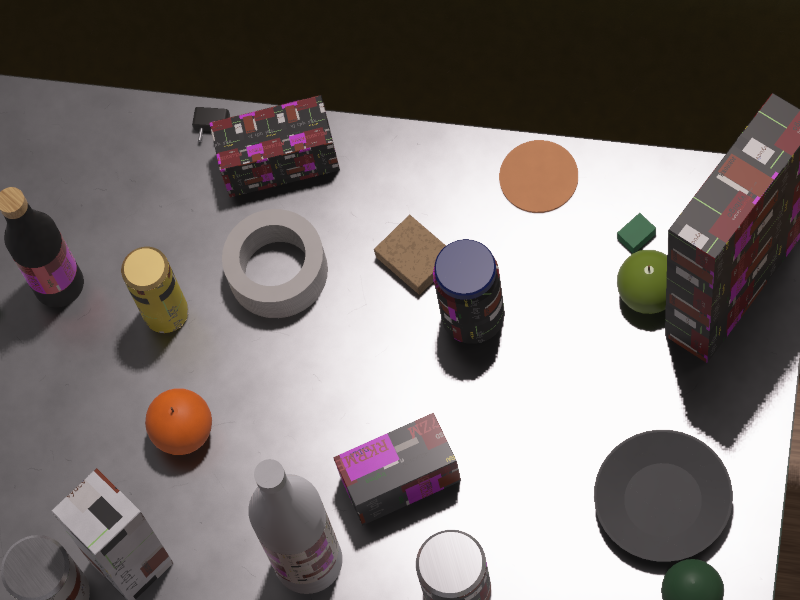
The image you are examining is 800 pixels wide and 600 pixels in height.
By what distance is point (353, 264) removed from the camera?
273.0cm

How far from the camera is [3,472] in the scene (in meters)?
2.672

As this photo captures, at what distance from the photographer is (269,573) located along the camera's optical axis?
8.522 feet

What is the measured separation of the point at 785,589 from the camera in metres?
3.252

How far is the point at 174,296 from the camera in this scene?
8.700 ft

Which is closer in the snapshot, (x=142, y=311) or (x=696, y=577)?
(x=696, y=577)

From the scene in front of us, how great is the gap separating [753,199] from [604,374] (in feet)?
1.112

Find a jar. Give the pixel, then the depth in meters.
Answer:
(469, 291), 2.550 meters

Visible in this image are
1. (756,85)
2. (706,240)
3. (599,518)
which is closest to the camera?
(706,240)

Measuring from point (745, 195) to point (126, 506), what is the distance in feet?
2.323

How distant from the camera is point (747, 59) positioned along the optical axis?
9.235ft

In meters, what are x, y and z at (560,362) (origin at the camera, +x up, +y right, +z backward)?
(-0.070, 0.180, -2.661)

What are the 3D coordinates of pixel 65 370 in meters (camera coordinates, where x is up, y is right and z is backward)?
(-0.081, -0.383, -2.713)

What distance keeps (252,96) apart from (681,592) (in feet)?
3.265

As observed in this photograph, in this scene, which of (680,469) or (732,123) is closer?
(680,469)

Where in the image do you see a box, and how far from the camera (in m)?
(398, 468), 2.557 m

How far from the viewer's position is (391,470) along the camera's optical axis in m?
2.557

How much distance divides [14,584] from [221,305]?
42.0 centimetres

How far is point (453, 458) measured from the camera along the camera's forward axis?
100.60 inches
